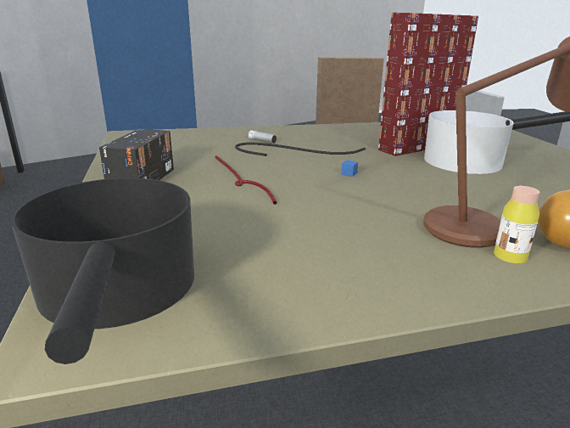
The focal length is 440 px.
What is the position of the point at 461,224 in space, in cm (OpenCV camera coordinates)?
(25.1, 1.5, 62.0)

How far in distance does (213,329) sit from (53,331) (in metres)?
0.21

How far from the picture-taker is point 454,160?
88.4 centimetres

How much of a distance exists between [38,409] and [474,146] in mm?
806

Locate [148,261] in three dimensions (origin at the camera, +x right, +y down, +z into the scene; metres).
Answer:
(-0.130, 0.045, 0.433)

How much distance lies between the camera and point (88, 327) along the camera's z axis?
25.9 cm

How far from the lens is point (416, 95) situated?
95.2 centimetres

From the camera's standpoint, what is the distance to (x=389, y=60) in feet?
3.08

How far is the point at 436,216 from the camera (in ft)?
2.11

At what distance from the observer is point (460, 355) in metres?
1.57

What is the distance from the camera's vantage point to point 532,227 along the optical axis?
537 mm

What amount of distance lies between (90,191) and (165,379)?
26.3cm

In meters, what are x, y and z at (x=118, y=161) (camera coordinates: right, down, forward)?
(-0.271, -0.085, 0.743)

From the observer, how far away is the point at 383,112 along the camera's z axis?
98.5cm

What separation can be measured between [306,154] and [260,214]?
0.33m

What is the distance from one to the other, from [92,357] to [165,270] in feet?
0.33

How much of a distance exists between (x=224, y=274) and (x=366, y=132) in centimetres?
76.4

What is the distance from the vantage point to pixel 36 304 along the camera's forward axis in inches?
18.22
